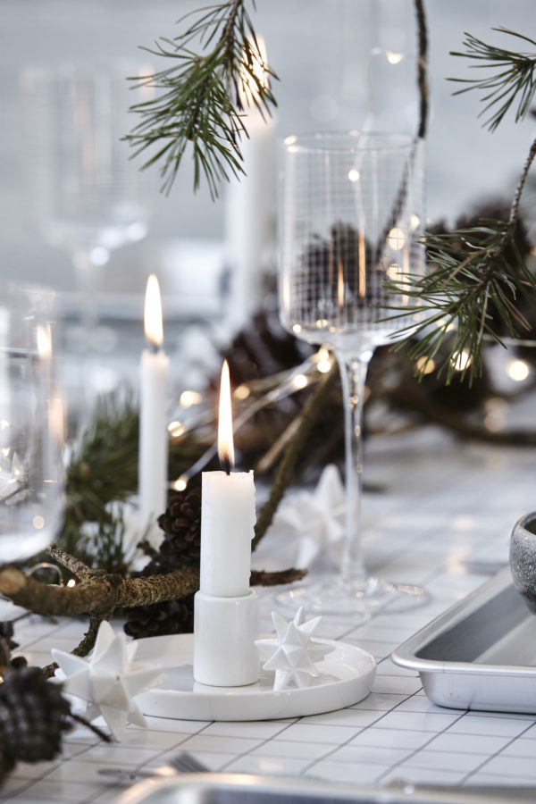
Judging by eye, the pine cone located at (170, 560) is 73 centimetres from the camera.
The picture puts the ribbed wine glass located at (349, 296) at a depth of 81 centimetres.
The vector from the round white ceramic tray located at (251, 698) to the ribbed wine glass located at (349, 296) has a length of 24 centimetres.
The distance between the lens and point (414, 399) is 126 centimetres.
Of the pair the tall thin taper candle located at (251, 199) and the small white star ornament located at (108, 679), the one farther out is the tall thin taper candle.
